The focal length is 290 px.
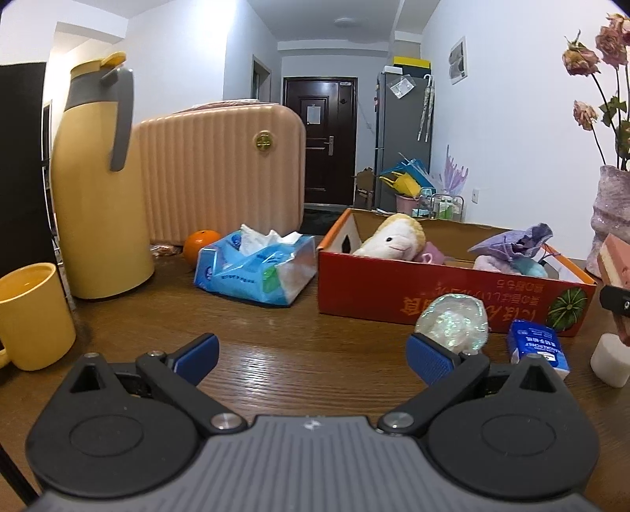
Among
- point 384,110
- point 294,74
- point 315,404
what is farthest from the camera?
point 294,74

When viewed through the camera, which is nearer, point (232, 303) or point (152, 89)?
point (232, 303)

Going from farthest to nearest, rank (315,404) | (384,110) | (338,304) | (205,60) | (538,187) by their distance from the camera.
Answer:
1. (384,110)
2. (205,60)
3. (538,187)
4. (338,304)
5. (315,404)

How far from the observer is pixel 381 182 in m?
2.855

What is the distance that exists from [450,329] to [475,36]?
211.8cm

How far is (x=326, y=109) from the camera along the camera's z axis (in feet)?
13.537

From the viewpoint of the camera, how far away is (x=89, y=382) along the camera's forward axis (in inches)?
2.81

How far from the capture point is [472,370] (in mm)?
80

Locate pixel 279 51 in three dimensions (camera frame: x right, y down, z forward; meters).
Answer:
(-0.528, -3.300, 3.713)

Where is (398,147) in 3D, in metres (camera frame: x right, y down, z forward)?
(0.845, -1.151, 2.706)

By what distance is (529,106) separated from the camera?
3.023 feet

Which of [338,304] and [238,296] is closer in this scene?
[338,304]

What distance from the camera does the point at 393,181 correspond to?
2.597m

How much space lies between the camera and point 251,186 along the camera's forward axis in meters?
0.422

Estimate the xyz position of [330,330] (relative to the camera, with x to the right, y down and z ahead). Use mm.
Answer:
(16, 65, 281)

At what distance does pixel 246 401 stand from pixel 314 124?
4646 millimetres

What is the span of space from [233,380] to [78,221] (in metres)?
0.265

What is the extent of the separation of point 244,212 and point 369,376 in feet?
1.026

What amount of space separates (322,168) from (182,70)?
2.736 m

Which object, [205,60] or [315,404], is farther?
[205,60]

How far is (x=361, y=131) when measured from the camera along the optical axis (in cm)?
418.2

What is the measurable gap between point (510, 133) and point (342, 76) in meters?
3.552

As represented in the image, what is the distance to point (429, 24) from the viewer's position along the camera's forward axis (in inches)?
85.49
